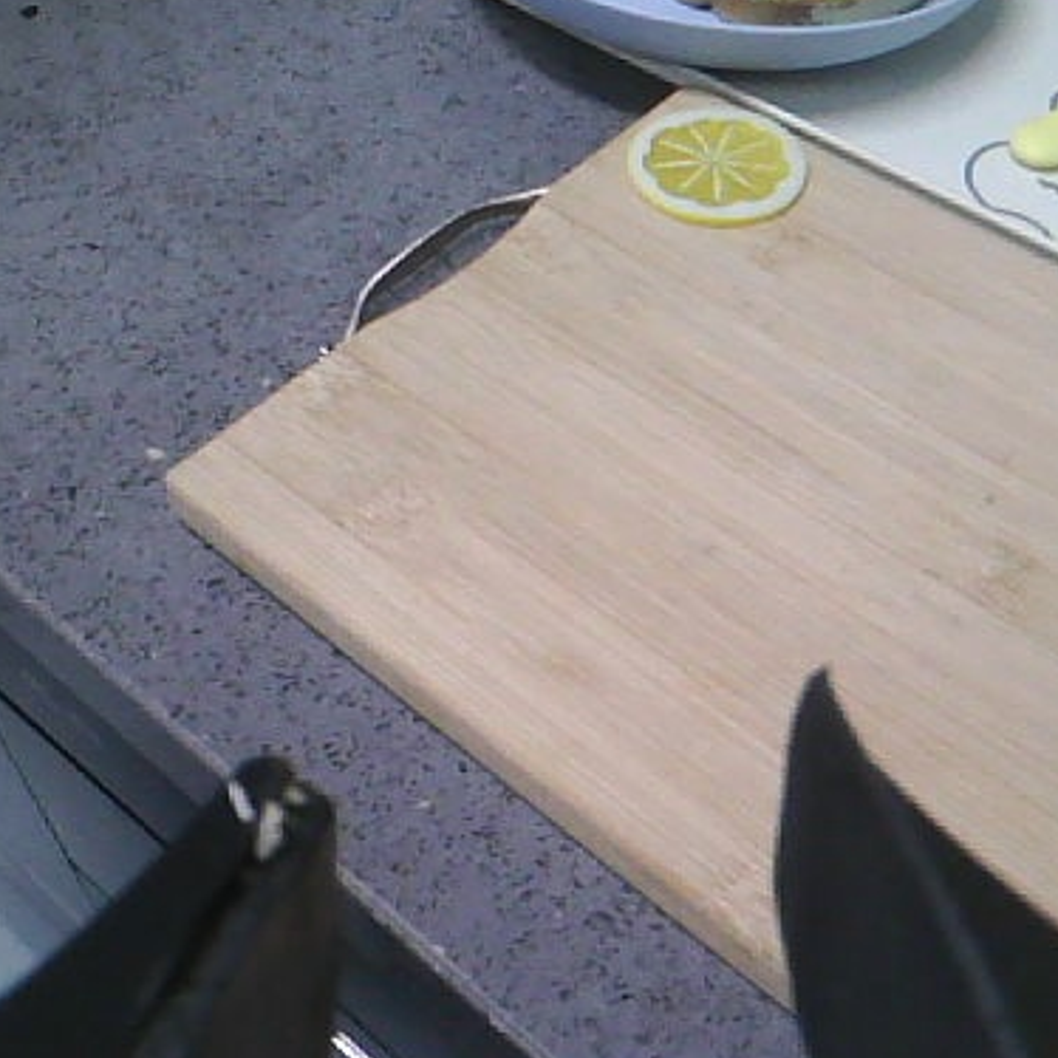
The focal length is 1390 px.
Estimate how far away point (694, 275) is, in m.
0.425
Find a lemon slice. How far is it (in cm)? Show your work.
Pixel: (719, 168)
Edge pixels: (629, 166), (807, 166)
Apparent size = 807 - 629 = 178 px
Actual size ≈ 5.8 cm
Distance from the camera = focal length × actual size / apparent size = 1390 × 5.8 / 178 = 45.3 cm
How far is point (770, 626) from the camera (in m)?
0.344
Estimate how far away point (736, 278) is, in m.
0.424
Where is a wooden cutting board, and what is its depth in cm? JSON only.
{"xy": [657, 471], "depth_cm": 37.6}
